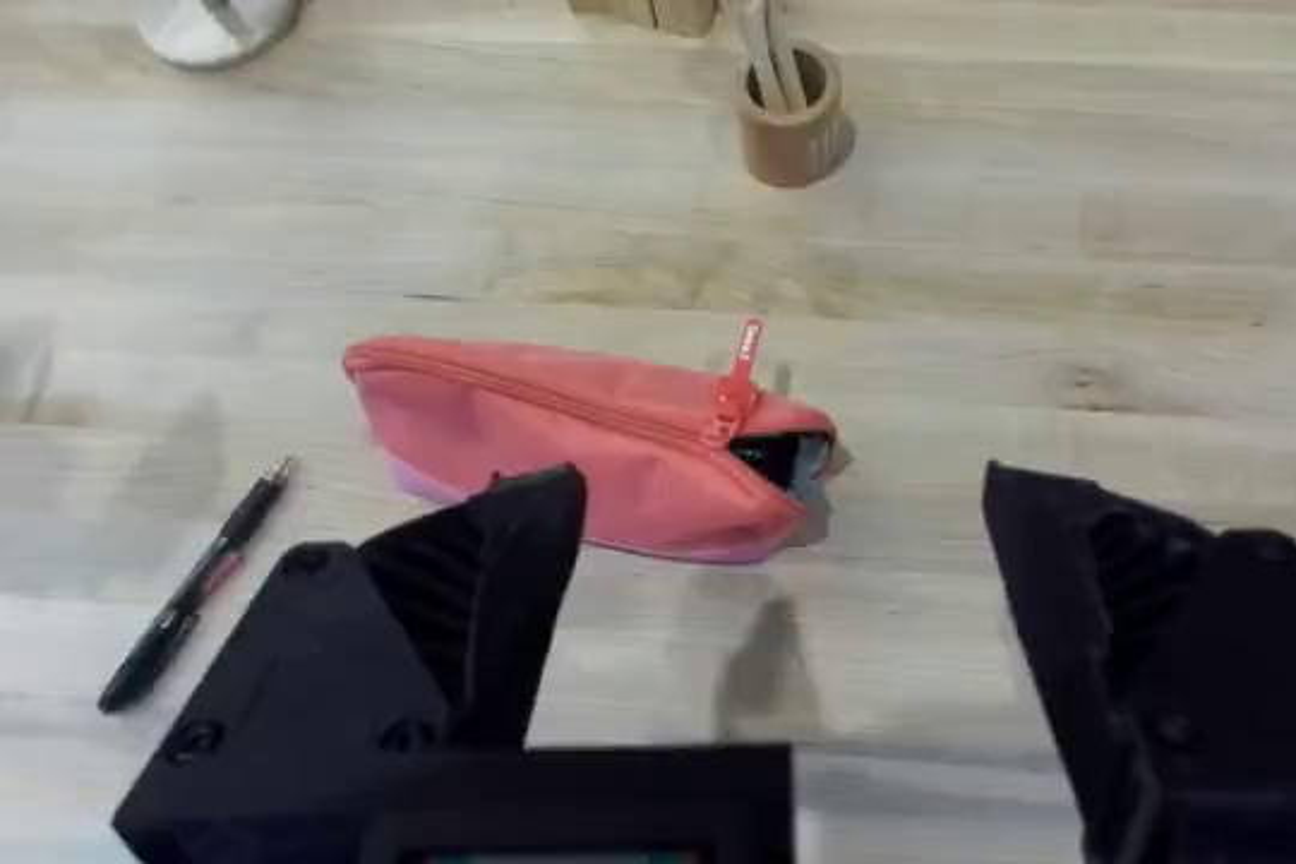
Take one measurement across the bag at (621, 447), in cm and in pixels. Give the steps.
Real size: about 23.0 cm
Edges: (389, 458), (835, 437)
Size in pixels = sqrt((835 - 389)^2 + (458 - 437)^2) = 446 px
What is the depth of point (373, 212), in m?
0.52
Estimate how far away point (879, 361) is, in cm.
47.5
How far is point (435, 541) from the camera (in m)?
0.15
